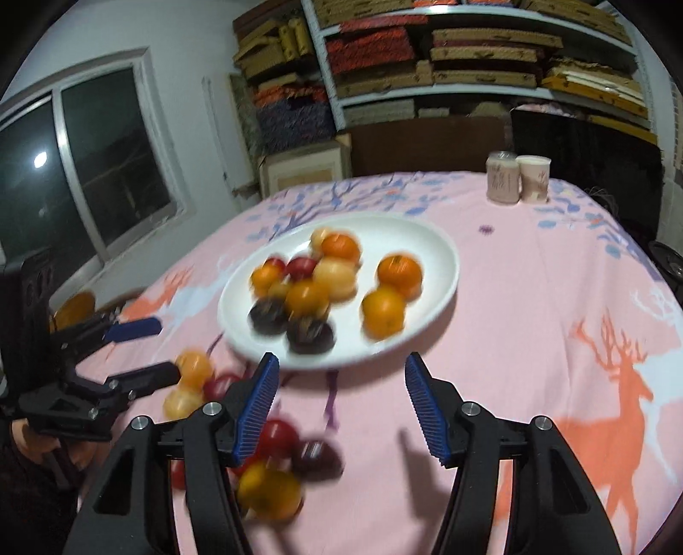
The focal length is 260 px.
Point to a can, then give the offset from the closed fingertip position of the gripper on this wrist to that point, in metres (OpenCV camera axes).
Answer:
(503,177), offset (0.281, -0.237, 0.241)

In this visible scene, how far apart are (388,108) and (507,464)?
1502 millimetres

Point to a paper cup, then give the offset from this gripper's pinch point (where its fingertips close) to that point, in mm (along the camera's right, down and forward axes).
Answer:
(533, 178), offset (342, -240, 222)

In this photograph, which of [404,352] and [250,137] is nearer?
[404,352]

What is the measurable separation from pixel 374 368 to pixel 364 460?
0.246 feet

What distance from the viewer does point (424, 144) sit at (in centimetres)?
114.0

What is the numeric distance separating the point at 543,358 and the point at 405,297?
13.5 cm

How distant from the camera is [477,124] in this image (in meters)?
0.96

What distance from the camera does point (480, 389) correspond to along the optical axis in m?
0.16

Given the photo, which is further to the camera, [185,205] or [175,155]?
[185,205]

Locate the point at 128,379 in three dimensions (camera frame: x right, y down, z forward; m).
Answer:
(-0.132, 0.054, 0.113)

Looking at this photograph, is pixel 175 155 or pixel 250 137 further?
pixel 250 137

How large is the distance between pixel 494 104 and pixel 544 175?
102.8 centimetres

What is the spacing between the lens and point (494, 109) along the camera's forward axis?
93.5 cm

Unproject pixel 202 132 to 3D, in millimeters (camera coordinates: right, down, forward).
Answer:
(-838, -937, 1180)

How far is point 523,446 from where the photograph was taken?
60 millimetres

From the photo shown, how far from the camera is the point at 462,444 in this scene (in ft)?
0.21

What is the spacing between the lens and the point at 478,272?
0.27m

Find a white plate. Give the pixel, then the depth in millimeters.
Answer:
(439,281), 238 millimeters

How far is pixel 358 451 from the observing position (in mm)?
147
